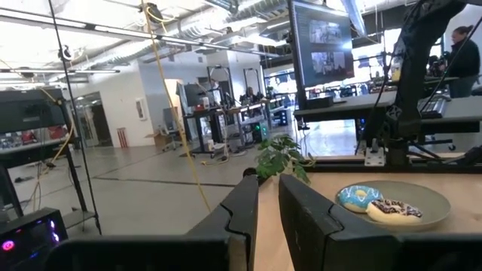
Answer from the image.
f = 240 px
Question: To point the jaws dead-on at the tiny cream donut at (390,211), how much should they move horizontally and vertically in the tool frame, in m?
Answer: 0.247 m right and 0.210 m down

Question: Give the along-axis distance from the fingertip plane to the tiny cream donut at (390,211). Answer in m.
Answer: About 0.257 m

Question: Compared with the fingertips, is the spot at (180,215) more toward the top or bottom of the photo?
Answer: Bottom

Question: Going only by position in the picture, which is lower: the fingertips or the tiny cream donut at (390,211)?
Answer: The tiny cream donut at (390,211)

